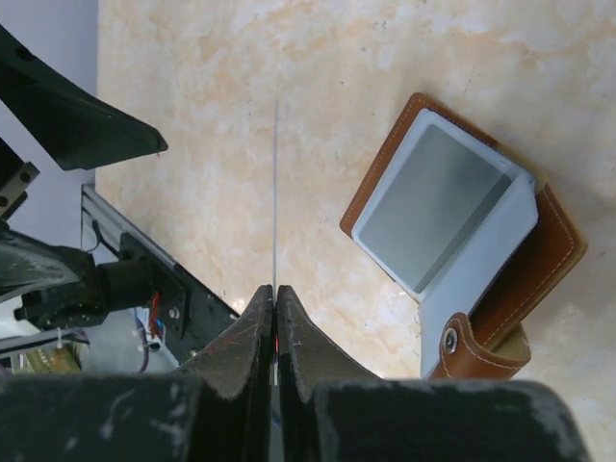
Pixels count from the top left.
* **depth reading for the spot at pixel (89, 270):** 46 centimetres
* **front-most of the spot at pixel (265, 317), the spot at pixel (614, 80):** the spot at pixel (265, 317)
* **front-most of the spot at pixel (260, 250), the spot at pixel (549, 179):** the spot at pixel (549, 179)
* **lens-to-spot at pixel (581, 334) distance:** 20 centimetres
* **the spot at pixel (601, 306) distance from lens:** 20 centimetres
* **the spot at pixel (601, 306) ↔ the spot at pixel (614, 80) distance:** 10 centimetres
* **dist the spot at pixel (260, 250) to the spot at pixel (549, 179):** 24 centimetres
